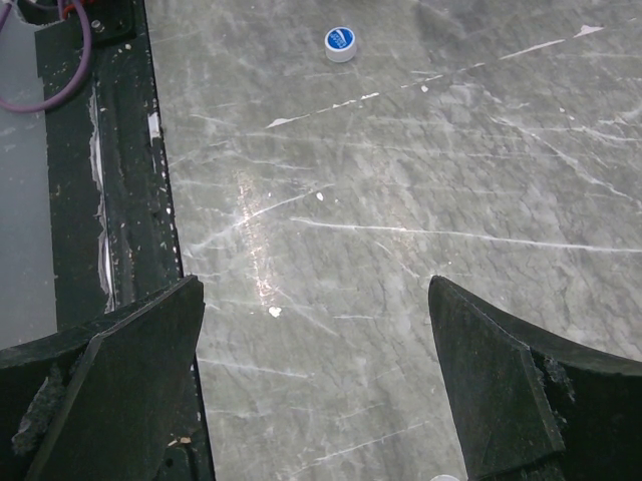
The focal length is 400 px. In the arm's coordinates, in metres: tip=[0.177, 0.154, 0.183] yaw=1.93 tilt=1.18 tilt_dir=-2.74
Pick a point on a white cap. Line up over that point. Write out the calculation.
White cap: at (339, 39)
Going straight down, the gripper lands at: (348, 325)
Error right in the image: about -0.005 m
Error up in the image: about 0.267 m
Image right, in the arm's axes = (cos(yaw), sin(yaw)) = (cos(1.93), sin(1.93)) = (-0.352, 0.936)
Image up, in the arm's axes = (-sin(yaw), cos(yaw)) = (-0.936, -0.352)
Move = error right * image right + error up * image up = -0.005 * (-0.352, 0.936) + 0.267 * (-0.936, -0.352) = (-0.248, -0.099) m
New position = tip + move = (0.177, 0.154) + (-0.248, -0.099) = (-0.071, 0.055) m
Length of the move = sqrt((-0.248)^2 + (-0.099)^2) = 0.267 m
Already lined up (within 0.02 m)? 0.267 >= 0.02, so no
